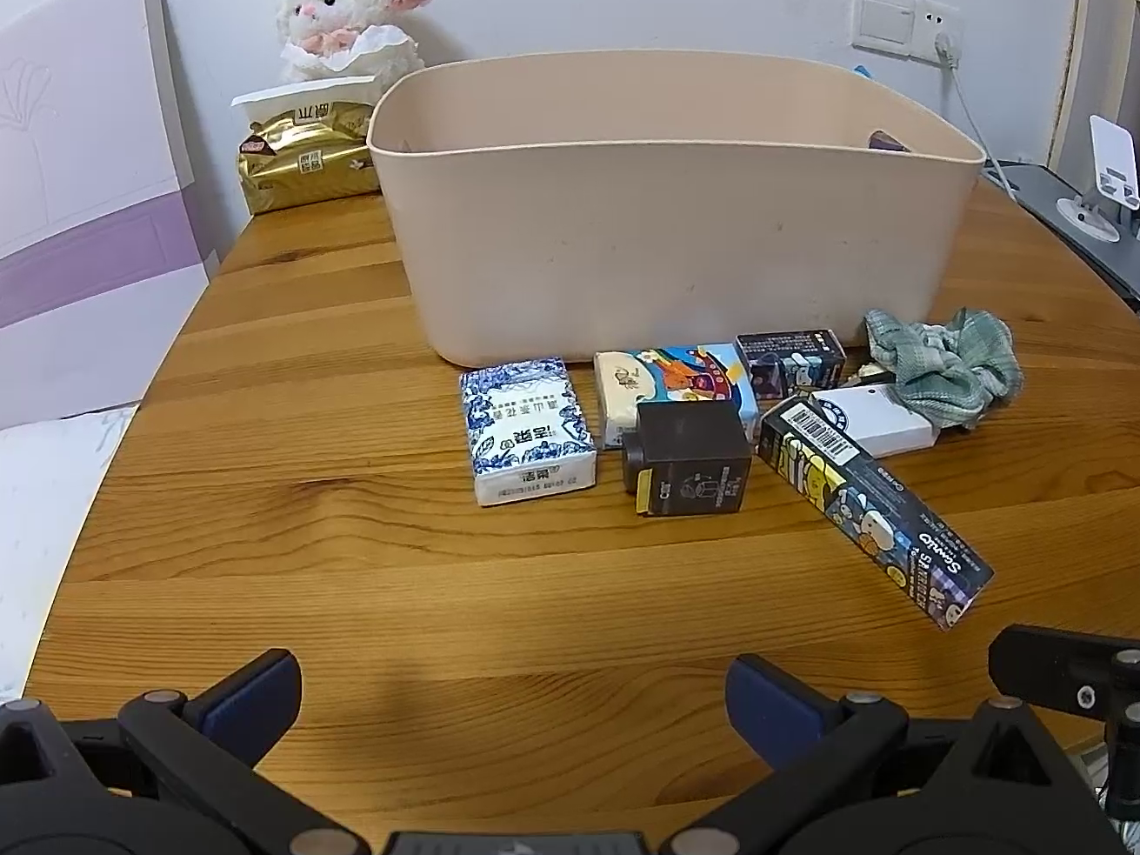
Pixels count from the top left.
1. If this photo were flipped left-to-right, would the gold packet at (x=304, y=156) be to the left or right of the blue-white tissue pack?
right
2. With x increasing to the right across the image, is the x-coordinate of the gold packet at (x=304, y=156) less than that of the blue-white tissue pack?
yes
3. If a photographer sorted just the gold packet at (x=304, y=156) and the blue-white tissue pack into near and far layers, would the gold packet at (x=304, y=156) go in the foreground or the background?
the background
